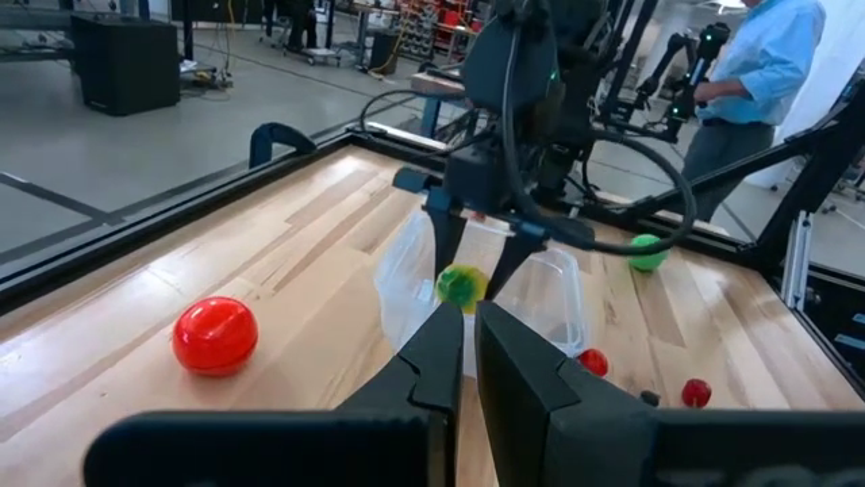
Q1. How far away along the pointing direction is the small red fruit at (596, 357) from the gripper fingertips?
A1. ~9.0 inches

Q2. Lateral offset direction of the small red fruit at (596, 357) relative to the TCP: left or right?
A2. right

